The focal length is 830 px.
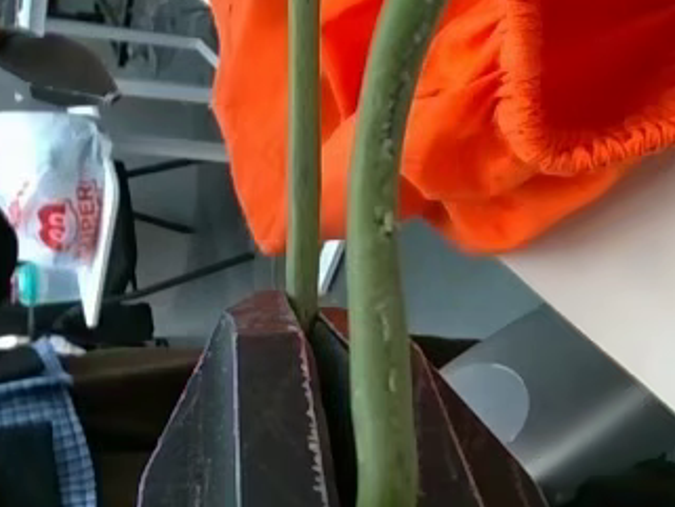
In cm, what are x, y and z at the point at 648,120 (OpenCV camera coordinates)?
(6.3, -2.7, 17.9)

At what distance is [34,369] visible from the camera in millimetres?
834

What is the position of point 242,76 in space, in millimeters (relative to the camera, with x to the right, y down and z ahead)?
(-39, -71, 336)

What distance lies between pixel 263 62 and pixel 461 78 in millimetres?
133

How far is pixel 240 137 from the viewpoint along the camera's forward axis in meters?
0.333

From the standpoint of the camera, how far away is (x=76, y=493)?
76.6 cm

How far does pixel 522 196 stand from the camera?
0.219 meters

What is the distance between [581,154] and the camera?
18.7 cm

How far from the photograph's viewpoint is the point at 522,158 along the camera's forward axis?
0.200 metres

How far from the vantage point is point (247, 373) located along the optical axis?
70mm

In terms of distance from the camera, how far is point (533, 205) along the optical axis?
216mm

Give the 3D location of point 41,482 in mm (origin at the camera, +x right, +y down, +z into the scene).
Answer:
(-281, 218, 760)

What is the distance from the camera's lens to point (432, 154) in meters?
0.222
